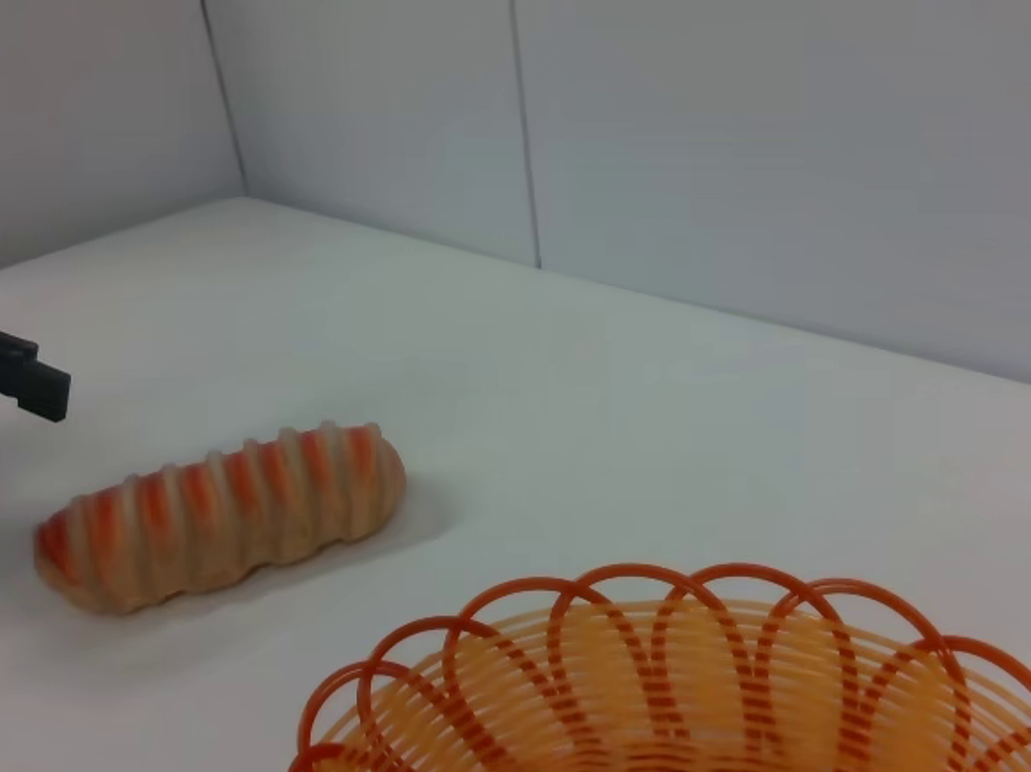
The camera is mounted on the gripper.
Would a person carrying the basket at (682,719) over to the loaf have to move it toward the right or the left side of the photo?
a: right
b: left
b: left
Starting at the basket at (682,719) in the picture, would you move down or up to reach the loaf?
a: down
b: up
b: up
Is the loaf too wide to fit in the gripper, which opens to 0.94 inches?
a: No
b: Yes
b: Yes
